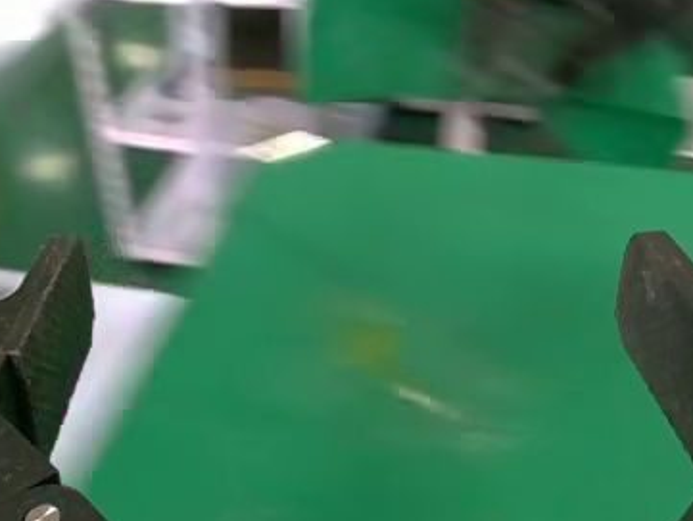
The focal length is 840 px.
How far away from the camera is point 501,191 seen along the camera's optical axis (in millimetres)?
789

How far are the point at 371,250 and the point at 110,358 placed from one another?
0.868ft

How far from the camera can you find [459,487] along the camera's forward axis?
53.6 cm

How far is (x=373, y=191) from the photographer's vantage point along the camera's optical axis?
793mm

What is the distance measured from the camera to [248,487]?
53.6 centimetres

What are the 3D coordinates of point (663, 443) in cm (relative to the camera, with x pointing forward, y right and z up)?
(56.2, 20.4, -11.7)

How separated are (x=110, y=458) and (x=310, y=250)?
9.95 inches

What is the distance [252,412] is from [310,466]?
61 mm

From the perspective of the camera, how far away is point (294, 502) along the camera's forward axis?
20.77 inches

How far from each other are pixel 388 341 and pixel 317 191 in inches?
8.28

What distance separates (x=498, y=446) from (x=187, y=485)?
0.20 metres

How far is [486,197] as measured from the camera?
30.80 inches

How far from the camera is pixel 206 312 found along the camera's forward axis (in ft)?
2.18

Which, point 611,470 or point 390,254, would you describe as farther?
point 390,254

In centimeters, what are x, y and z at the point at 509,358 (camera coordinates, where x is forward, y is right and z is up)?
(62.2, 11.7, -7.0)

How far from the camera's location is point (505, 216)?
2.494ft

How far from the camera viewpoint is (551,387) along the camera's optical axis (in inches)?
23.61

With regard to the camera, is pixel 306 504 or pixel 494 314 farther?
pixel 494 314

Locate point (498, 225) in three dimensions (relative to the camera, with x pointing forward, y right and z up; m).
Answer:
(0.747, 0.132, 0.031)

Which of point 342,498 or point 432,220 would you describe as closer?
point 342,498

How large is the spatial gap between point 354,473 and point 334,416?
0.05 m
